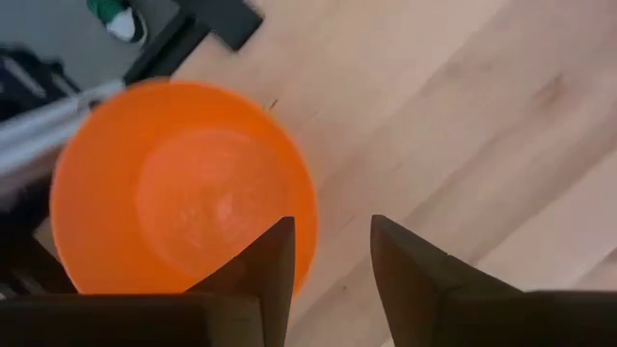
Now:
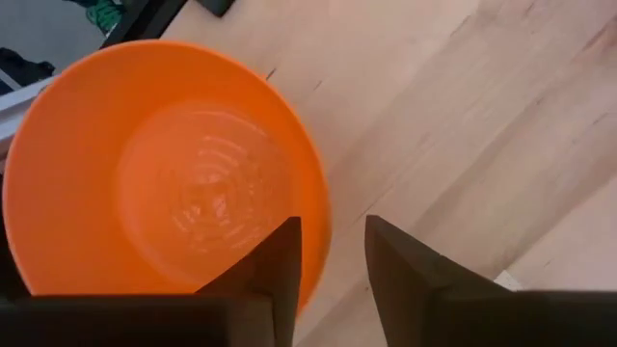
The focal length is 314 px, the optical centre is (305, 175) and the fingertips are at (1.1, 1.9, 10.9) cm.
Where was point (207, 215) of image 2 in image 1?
[213, 216]
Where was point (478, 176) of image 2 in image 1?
[447, 194]
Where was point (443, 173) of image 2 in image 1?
[418, 190]
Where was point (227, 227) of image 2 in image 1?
[229, 226]
